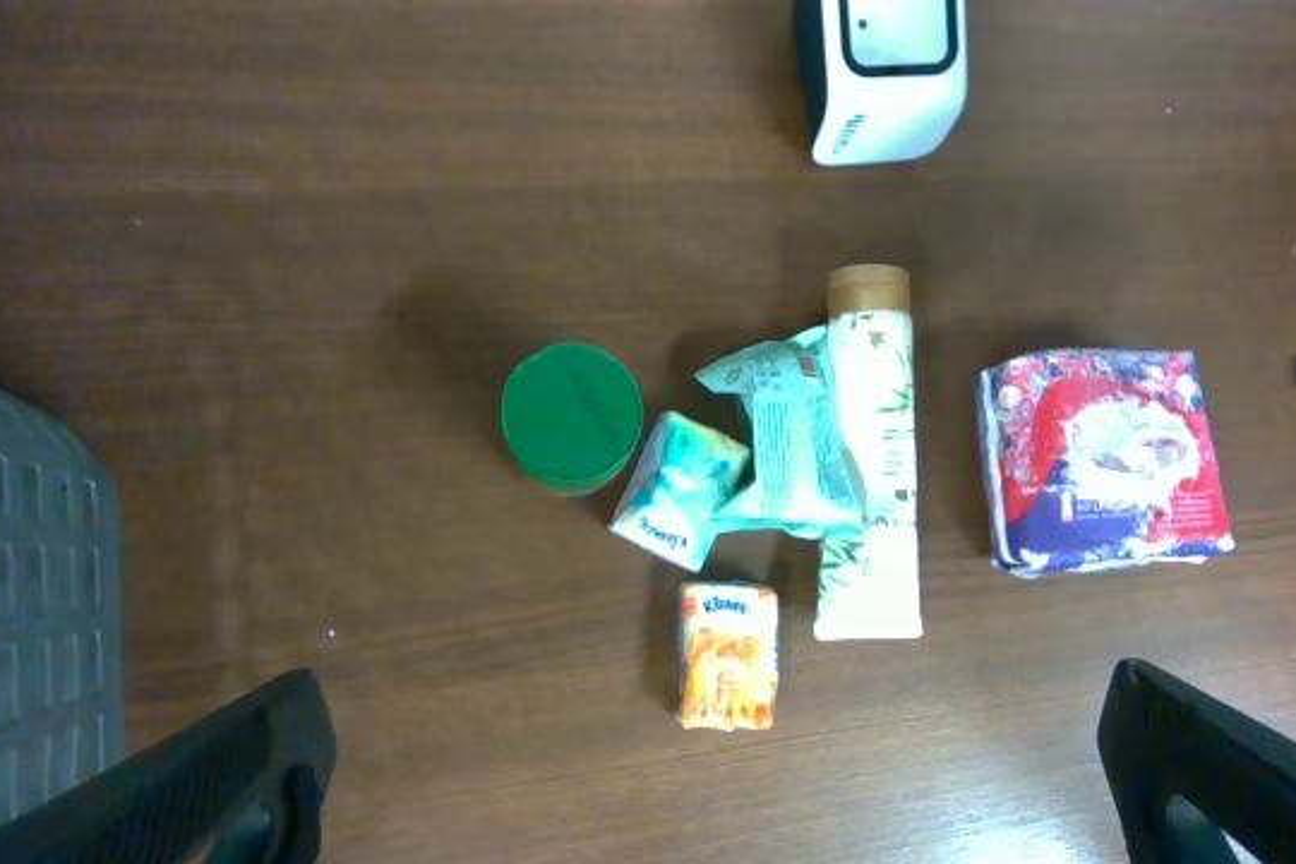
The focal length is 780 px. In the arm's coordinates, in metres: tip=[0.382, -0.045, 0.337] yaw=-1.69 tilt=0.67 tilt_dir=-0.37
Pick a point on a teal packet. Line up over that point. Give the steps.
Teal packet: pixel (690, 464)
Going straight down, the gripper lands at: (602, 611)
Offset right in the image ≈ 0.043 m
Offset up in the image ≈ 0.079 m
Image right, in the arm's axes = (cos(yaw), sin(yaw)) = (cos(-1.69), sin(-1.69)) = (-0.119, -0.993)
Image up, in the arm's axes = (-sin(yaw), cos(yaw)) = (0.993, -0.119)
Move = offset right × image right + offset up × image up = 0.043 × (-0.119, -0.993) + 0.079 × (0.993, -0.119) = (0.073, -0.052) m
Goal = tip + move = (0.382, -0.045) + (0.073, -0.052) = (0.455, -0.097) m
Distance to move = √(0.073² + (-0.052)²) = 0.090 m
Lined up before the move (within 0.02 m)? 0.090 ≥ 0.02, so no
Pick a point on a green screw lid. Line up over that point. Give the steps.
Green screw lid: pixel (572, 409)
Going straight down, the gripper lands at: (602, 611)
Offset right in the image ≈ -0.020 m
Offset up in the image ≈ 0.094 m
Image right, in the arm's axes = (cos(yaw), sin(yaw)) = (cos(-1.69), sin(-1.69)) = (-0.119, -0.993)
Image up, in the arm's axes = (-sin(yaw), cos(yaw)) = (0.993, -0.119)
Move = offset right × image right + offset up × image up = -0.020 × (-0.119, -0.993) + 0.094 × (0.993, -0.119) = (0.096, 0.009) m
Goal = tip + move = (0.382, -0.045) + (0.096, 0.009) = (0.478, -0.036) m
Distance to move = √(0.096² + 0.009²) = 0.096 m
Lined up before the move (within 0.02 m)? 0.096 ≥ 0.02, so no
